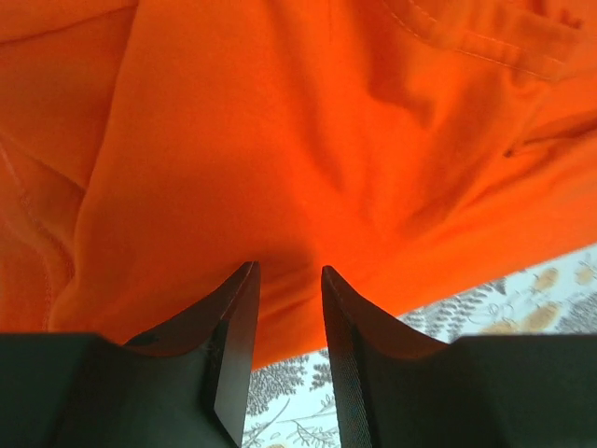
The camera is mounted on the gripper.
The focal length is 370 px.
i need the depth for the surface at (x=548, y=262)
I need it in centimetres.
23.6 centimetres
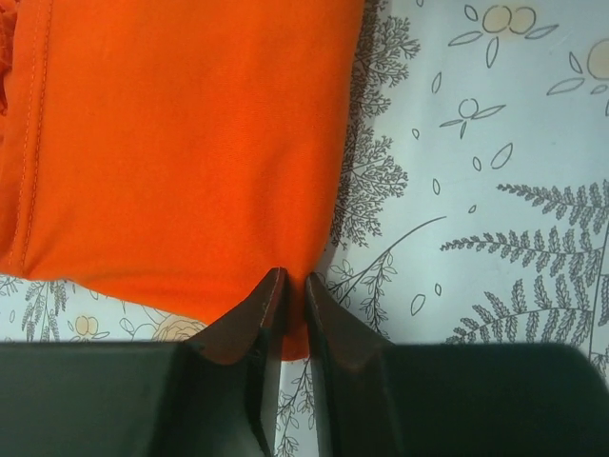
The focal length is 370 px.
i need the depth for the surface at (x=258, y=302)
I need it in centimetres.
10.5 centimetres
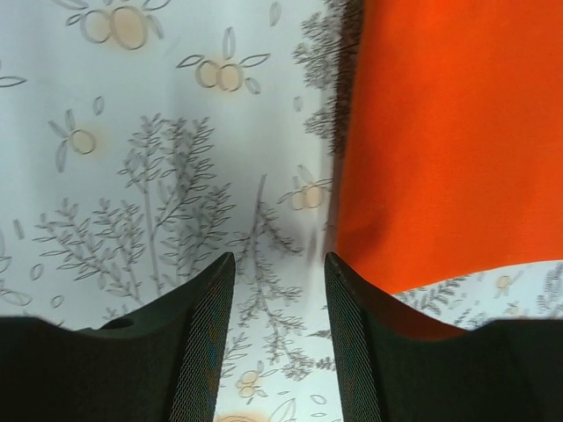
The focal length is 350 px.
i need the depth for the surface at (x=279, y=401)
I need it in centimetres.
19.8 centimetres
